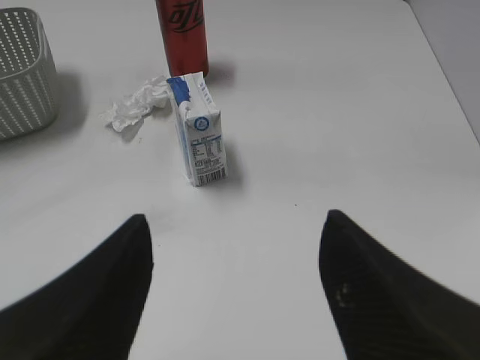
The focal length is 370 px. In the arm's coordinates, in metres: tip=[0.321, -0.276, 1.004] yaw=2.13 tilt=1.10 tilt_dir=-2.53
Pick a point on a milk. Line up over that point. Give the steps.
Milk: at (199, 132)
Going straight down, the gripper lands: below the image
Error right in the image: about -0.045 m
Error up in the image: about 0.178 m
Image right, in the arm's axes = (cos(yaw), sin(yaw)) = (cos(2.13), sin(2.13)) = (-0.531, 0.848)
Image up, in the arm's axes = (-sin(yaw), cos(yaw)) = (-0.848, -0.531)
Move = error right * image right + error up * image up = -0.045 * (-0.531, 0.848) + 0.178 * (-0.848, -0.531) = (-0.127, -0.133) m
Target = tip + move = (0.321, -0.276) + (-0.127, -0.133) = (0.194, -0.409) m
Length of the move = sqrt((-0.127)^2 + (-0.133)^2) = 0.184 m
Already lined up (within 0.02 m)? 0.184 >= 0.02, so no
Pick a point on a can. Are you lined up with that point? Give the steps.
Can: at (182, 34)
Going straight down, the gripper lands: below the image
Error right in the image: about -0.072 m
Error up in the image: about 0.346 m
Image right, in the arm's axes = (cos(yaw), sin(yaw)) = (cos(2.13), sin(2.13)) = (-0.531, 0.848)
Image up, in the arm's axes = (-sin(yaw), cos(yaw)) = (-0.848, -0.531)
Move = error right * image right + error up * image up = -0.072 * (-0.531, 0.848) + 0.346 * (-0.848, -0.531) = (-0.255, -0.245) m
Target = tip + move = (0.321, -0.276) + (-0.255, -0.245) = (0.066, -0.521) m
Length of the move = sqrt((-0.255)^2 + (-0.245)^2) = 0.354 m
Lined up (within 0.02 m)? 0.354 >= 0.02, so no
